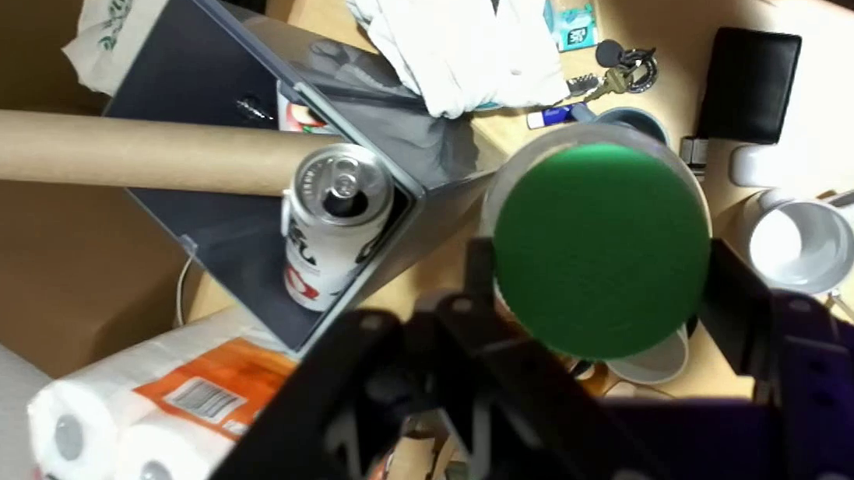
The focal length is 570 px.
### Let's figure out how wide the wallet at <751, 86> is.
A grasp on the wallet at <751, 86> requires a jaw opening of about 3.2 inches.

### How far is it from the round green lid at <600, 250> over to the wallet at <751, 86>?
Measured point to point, the round green lid at <600, 250> and the wallet at <751, 86> are 19.9 inches apart.

